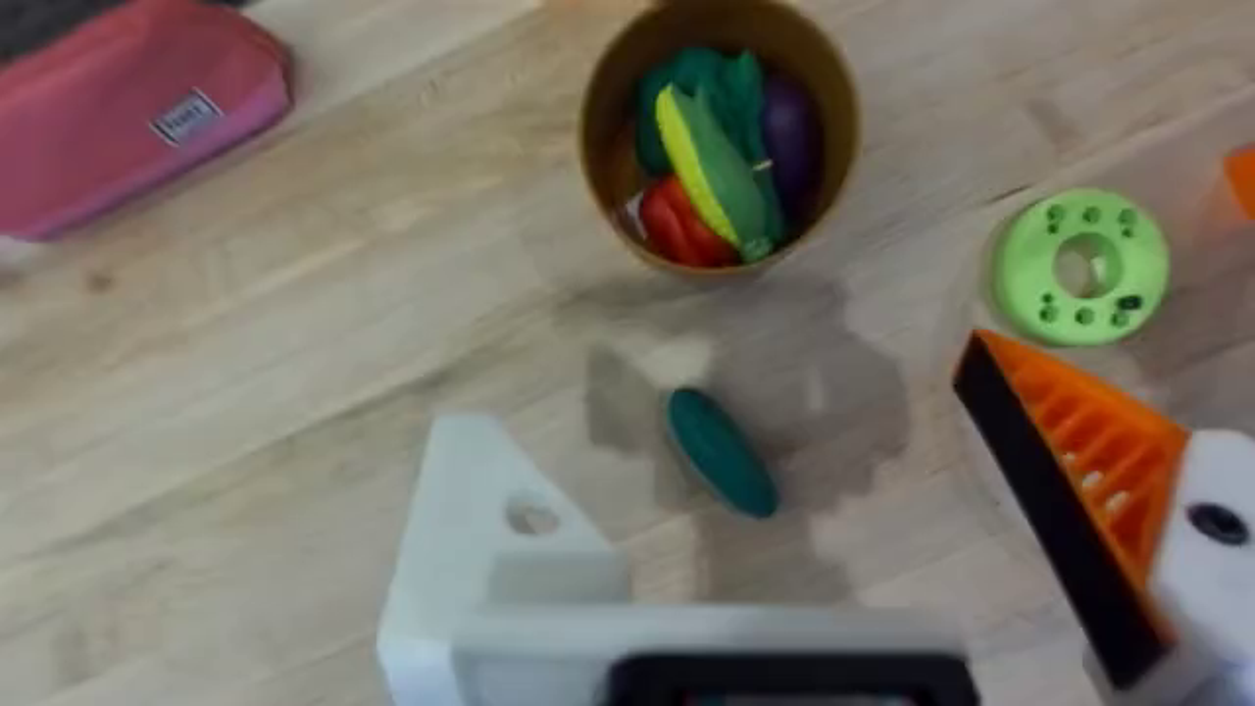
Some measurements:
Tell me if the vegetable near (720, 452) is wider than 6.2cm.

No

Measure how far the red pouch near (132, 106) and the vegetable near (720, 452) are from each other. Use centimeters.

38.9cm

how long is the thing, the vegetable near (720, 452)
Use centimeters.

9.0cm

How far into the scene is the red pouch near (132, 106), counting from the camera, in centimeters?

40.6cm

